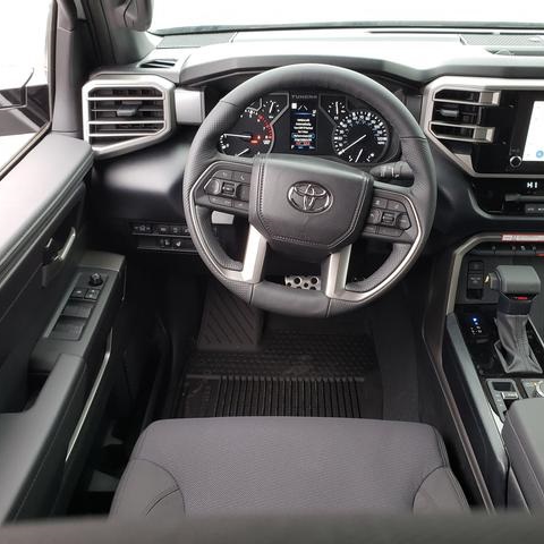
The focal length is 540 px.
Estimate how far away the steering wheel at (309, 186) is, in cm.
85.5
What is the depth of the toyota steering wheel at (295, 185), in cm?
85.5
